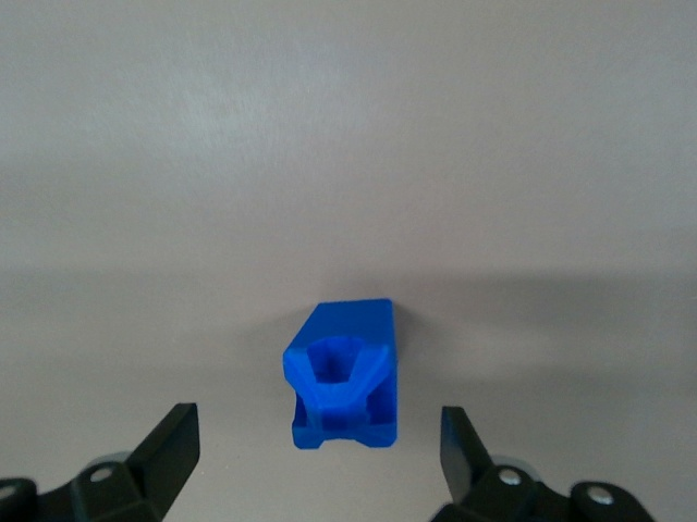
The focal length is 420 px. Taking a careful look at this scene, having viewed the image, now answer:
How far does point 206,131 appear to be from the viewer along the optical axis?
0.245 metres

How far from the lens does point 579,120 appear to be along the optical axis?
0.225m

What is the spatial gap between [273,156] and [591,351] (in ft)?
0.716

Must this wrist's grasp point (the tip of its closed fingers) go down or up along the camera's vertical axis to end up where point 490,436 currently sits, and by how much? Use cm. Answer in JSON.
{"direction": "down", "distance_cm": 5.5}

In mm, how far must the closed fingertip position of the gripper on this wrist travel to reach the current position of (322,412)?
16

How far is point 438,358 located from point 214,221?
0.159 m

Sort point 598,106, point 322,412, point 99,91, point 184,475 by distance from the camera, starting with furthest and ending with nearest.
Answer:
point 99,91 > point 598,106 > point 322,412 > point 184,475

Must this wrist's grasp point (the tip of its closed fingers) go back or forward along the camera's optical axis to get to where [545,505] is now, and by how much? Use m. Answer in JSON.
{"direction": "back", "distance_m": 0.063}

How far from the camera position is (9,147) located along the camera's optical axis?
25.8 centimetres

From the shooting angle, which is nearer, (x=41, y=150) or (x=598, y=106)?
(x=598, y=106)

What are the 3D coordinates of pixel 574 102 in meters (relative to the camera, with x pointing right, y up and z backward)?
(0.119, 0.086, -0.224)

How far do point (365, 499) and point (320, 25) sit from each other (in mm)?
291

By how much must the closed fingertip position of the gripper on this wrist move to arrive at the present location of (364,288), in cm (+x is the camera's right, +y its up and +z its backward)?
(1.6, 3.7, -9.6)

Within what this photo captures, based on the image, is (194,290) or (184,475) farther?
(194,290)

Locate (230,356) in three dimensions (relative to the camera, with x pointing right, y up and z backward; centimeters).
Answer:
(-7.8, -6.0, -26.6)

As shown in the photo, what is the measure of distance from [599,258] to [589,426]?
10.3cm

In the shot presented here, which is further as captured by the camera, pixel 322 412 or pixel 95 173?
pixel 95 173

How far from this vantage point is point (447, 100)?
230mm

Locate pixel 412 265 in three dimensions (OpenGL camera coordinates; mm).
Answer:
(34, -2, -246)

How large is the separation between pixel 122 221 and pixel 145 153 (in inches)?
1.75

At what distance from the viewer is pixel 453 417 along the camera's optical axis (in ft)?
0.419

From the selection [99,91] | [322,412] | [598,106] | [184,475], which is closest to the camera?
[184,475]

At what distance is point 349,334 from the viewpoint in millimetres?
185

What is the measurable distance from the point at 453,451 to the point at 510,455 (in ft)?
0.556

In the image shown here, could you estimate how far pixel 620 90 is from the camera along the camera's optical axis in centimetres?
22.1

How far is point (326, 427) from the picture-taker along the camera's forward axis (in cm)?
17.0

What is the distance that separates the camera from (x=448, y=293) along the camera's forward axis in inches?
9.70
